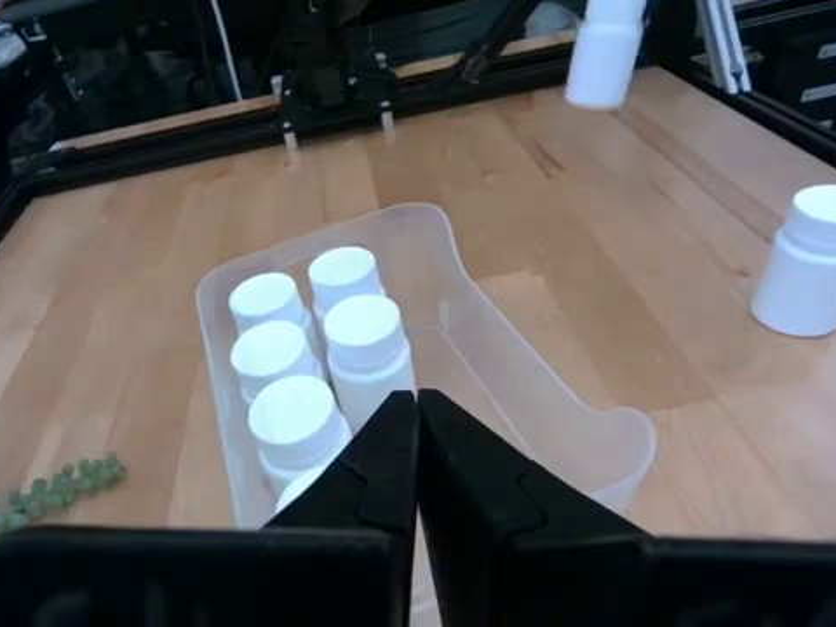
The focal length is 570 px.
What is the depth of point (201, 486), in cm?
29.6
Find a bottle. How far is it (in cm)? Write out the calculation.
Location: (364, 331)
Edge pixels: (331, 370), (409, 347)
Size in the image = √((409 − 331)² + (370 − 347)²) = 81 px
Physical size ≈ 3.8 cm
Depth = focal length × physical size / size in the image = 570 × 3.8 / 81 = 26.7 cm
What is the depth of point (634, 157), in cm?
47.1
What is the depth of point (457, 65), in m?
0.616
